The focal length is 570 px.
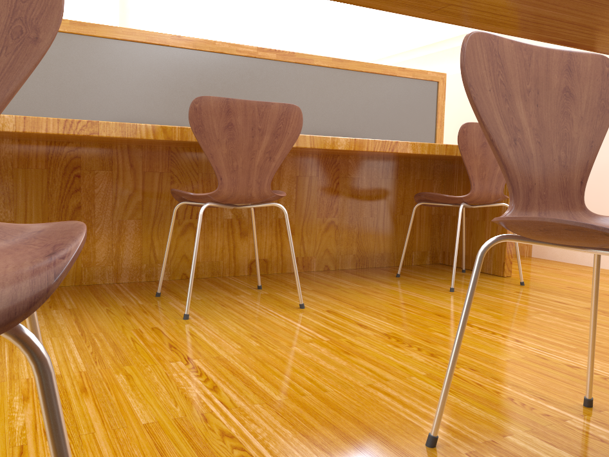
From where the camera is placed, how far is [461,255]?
2964 millimetres

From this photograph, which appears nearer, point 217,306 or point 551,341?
point 551,341

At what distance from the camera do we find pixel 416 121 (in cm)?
301

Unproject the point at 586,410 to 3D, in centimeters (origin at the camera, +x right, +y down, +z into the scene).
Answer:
(56, 36, 114)

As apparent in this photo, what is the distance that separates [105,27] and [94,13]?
757cm

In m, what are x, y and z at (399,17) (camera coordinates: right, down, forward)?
(0.76, -1.69, 4.60)

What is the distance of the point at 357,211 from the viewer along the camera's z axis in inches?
111

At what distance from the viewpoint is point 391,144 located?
234cm

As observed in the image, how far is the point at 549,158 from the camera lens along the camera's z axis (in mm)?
997

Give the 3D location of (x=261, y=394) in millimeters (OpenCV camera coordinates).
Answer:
(-88, 341, 1171)

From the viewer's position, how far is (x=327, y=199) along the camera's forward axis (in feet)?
8.99

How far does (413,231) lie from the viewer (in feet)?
9.86

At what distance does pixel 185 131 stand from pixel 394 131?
1345 millimetres

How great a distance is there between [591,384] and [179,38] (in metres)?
1.98

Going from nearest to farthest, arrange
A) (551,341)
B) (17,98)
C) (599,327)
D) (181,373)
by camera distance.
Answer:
(181,373), (551,341), (599,327), (17,98)

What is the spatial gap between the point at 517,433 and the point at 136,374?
79cm

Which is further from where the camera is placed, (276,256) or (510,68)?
(276,256)

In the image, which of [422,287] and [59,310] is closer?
[59,310]

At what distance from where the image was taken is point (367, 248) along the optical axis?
2874 millimetres

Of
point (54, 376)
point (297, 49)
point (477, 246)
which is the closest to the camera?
point (54, 376)

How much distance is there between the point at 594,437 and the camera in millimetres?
1017

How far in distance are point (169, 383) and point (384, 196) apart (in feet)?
6.15

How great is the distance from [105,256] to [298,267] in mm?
875
